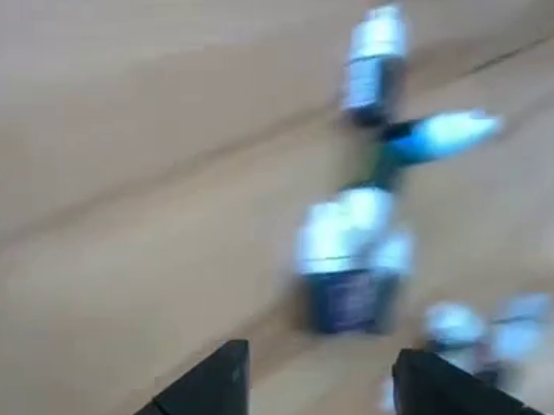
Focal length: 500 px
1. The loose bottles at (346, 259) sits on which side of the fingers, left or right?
right
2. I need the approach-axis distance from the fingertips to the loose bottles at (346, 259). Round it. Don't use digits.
six centimetres
